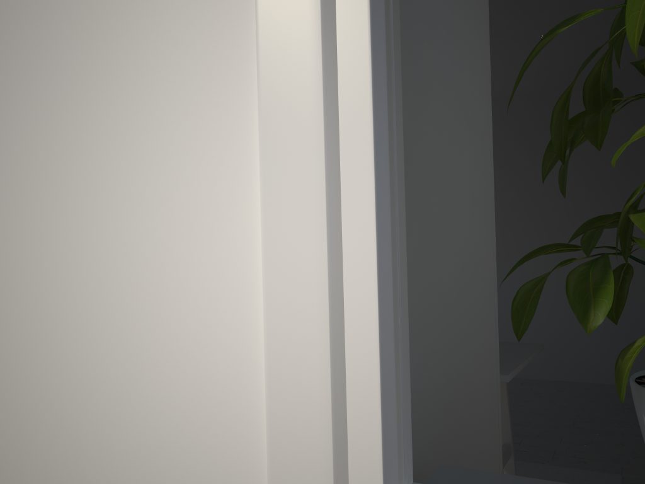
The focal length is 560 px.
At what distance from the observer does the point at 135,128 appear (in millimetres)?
358

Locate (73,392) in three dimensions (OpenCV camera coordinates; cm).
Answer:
(-17, 9, 39)

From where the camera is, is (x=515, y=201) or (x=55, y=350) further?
(x=515, y=201)

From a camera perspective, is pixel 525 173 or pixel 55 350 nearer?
pixel 55 350

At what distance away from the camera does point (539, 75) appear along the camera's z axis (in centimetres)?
459

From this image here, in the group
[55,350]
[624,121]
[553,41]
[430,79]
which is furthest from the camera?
[624,121]

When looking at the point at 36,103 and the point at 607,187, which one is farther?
the point at 607,187

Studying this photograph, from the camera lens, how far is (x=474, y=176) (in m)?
0.83

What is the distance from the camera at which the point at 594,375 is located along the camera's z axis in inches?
187

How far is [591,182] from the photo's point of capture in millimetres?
4765

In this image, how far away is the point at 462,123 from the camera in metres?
0.78

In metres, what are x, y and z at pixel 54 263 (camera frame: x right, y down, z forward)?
(-0.19, 0.00, 0.40)

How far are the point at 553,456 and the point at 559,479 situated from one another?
38 cm

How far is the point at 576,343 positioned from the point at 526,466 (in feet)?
7.69

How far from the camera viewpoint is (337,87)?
0.93 ft

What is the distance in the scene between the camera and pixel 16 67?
420 mm

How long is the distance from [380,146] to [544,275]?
197mm

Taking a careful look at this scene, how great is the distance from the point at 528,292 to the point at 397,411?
0.17 metres

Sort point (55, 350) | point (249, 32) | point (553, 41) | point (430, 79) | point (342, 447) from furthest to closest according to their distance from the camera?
1. point (553, 41)
2. point (430, 79)
3. point (55, 350)
4. point (249, 32)
5. point (342, 447)

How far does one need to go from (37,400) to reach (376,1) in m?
0.35

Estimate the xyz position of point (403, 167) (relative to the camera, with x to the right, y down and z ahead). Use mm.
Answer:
(42, -50, 291)

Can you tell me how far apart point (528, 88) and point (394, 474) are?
5.23 m

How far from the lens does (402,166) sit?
290 millimetres
